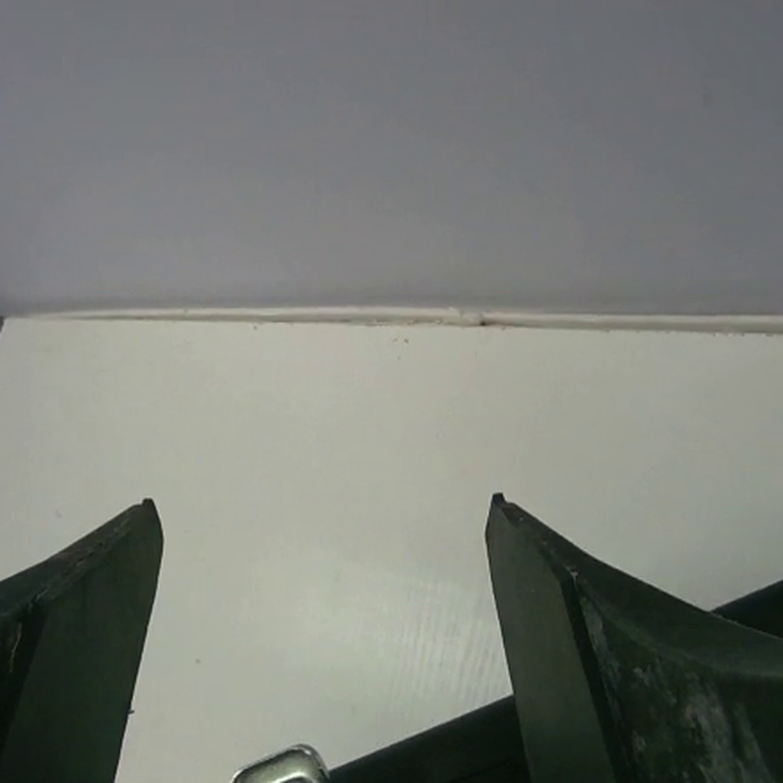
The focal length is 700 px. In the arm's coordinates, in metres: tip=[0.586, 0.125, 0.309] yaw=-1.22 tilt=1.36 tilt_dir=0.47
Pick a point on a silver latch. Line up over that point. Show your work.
Silver latch: at (289, 771)
Spot straight below the gripper: (602, 663)
Error right in the image: about -0.022 m
Error up in the image: about -0.049 m
Image right, in the arm's axes = (cos(yaw), sin(yaw)) = (cos(-1.22), sin(-1.22)) = (0.344, -0.939)
Image up, in the arm's axes = (-sin(yaw), cos(yaw)) = (0.939, 0.344)
Move = error right * image right + error up * image up = -0.022 * (0.344, -0.939) + (-0.049) * (0.939, 0.344) = (-0.054, 0.004) m
Target = tip + move = (0.586, 0.125) + (-0.054, 0.004) = (0.532, 0.129) m
Length of the move = sqrt((-0.054)^2 + 0.004^2) = 0.054 m
Already lined up (within 0.02 m)? 0.054 >= 0.02, so no
